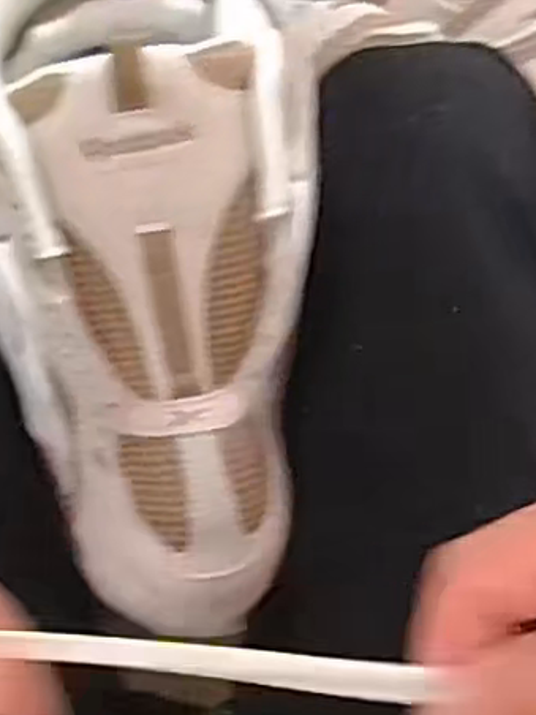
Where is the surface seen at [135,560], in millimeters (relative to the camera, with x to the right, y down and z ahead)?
(-49, 75, 352)

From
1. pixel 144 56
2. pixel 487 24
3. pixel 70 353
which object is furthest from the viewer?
pixel 487 24

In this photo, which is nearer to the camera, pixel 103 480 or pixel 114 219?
pixel 114 219

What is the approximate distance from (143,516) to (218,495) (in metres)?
0.030

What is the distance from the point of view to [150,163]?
0.298 m

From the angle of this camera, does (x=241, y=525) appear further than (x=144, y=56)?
Yes

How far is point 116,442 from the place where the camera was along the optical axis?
13.59 inches

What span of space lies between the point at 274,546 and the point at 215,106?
0.521 feet

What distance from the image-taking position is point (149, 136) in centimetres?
29.5

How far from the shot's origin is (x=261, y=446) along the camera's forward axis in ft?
1.156

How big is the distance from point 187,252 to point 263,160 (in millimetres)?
37

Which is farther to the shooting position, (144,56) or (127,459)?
(127,459)

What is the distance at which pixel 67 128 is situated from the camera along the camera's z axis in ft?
0.951

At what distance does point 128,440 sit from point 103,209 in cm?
8.6

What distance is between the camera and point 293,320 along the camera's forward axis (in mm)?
352

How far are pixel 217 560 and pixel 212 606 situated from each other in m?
0.019

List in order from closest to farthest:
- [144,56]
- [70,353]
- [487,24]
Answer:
[144,56] → [70,353] → [487,24]

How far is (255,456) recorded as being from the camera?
34.9 centimetres

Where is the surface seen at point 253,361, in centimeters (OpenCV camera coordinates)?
(-0.5, 0.2, 33.9)

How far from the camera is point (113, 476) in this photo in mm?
349

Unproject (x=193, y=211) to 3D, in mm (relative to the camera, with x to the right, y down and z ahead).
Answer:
(-24, -46, 307)

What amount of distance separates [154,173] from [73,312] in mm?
52

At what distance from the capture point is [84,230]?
30.2cm
